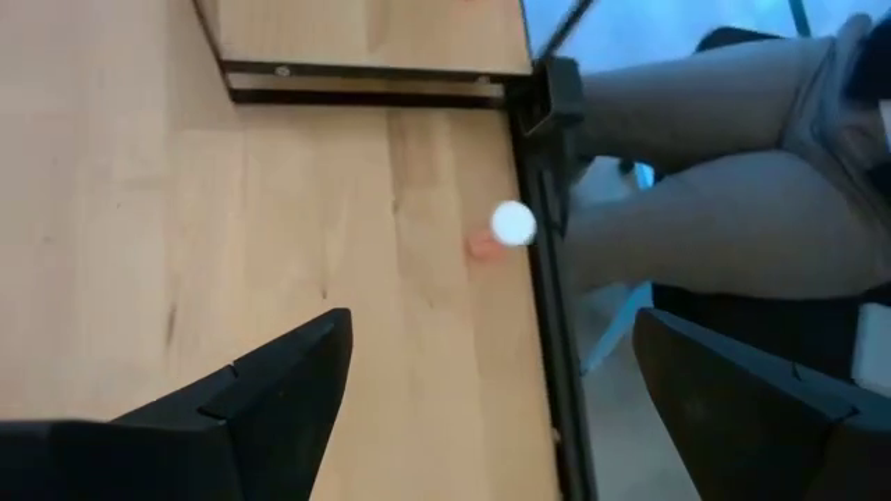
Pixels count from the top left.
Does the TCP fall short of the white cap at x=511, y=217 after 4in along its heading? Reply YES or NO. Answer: YES
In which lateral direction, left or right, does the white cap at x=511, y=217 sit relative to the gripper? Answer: right
